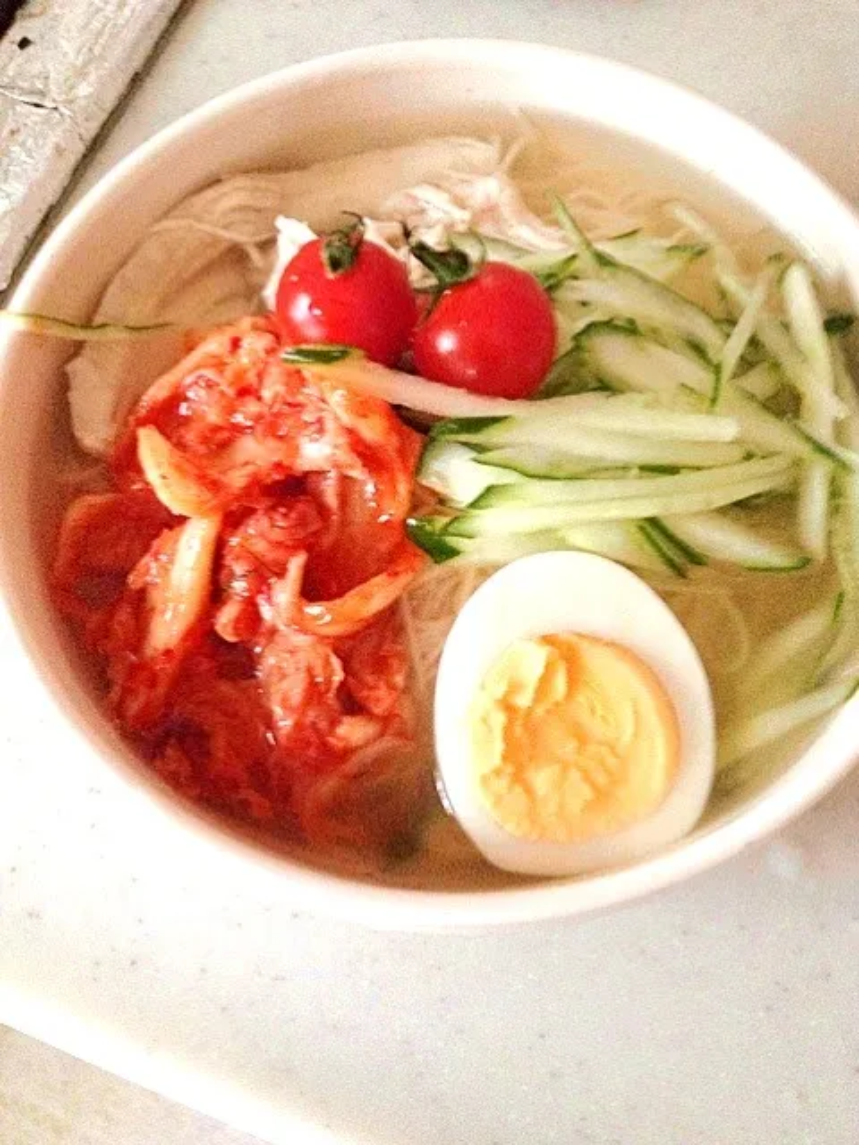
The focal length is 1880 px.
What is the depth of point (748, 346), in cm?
34.4
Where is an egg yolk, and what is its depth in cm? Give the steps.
Location: (571, 737)
Opposite edges: (469, 716), (679, 761)
Size in pixels = √((679 − 469)² + (761 − 716)²) = 215 px
Actual size ≈ 3.5 cm
Distance from the camera = focal length × actual size ÷ size in pixels = 1880 × 3.5 ÷ 215 = 30.6 cm
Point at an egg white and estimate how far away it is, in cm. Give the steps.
Location: (586, 614)
Opposite edges: (550, 553), (600, 868)
Size in pixels = √((600 − 550)² + (868 − 553)²) = 319 px
Actual size ≈ 5.3 cm
Distance from the camera = focal length × actual size ÷ size in pixels = 1880 × 5.3 ÷ 319 = 31.2 cm
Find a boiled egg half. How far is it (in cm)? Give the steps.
Location: (571, 718)
Opposite edges: (550, 553), (589, 868)
Size in pixels = √((589 − 550)² + (868 − 553)²) = 317 px
Actual size ≈ 5.2 cm
Distance from the camera = focal length × actual size ÷ size in pixels = 1880 × 5.2 ÷ 317 = 30.8 cm
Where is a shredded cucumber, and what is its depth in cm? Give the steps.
Location: (603, 510)
Opposite edges: (446, 532), (782, 485)
Size in pixels = √((782 − 446)² + (532 − 485)²) = 339 px
Actual size ≈ 5.8 cm
Distance from the camera = focal length × actual size ÷ size in pixels = 1880 × 5.8 ÷ 339 = 32.2 cm
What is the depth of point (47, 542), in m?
0.336
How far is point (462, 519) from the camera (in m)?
0.322
